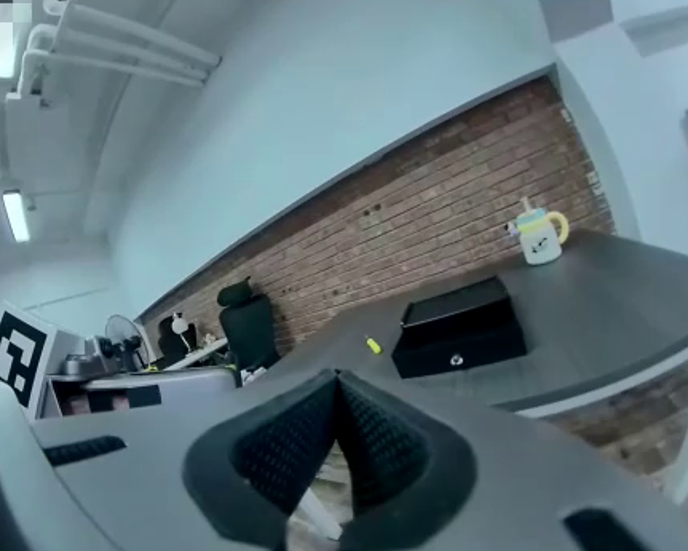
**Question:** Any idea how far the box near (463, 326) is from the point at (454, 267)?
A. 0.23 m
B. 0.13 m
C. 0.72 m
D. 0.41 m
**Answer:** C. 0.72 m

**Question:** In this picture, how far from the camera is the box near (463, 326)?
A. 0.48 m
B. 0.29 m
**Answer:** A. 0.48 m

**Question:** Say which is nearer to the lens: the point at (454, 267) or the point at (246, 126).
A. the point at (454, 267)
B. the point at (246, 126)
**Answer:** A. the point at (454, 267)

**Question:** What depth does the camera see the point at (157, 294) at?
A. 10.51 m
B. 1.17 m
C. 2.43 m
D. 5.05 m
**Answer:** C. 2.43 m

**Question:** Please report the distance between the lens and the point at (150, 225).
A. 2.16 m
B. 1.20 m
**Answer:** A. 2.16 m

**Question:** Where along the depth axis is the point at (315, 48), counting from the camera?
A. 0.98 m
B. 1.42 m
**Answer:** A. 0.98 m

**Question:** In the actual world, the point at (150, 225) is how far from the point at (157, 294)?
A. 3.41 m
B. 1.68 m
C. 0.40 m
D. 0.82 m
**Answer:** D. 0.82 m

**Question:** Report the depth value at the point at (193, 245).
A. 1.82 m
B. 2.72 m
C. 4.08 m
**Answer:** A. 1.82 m

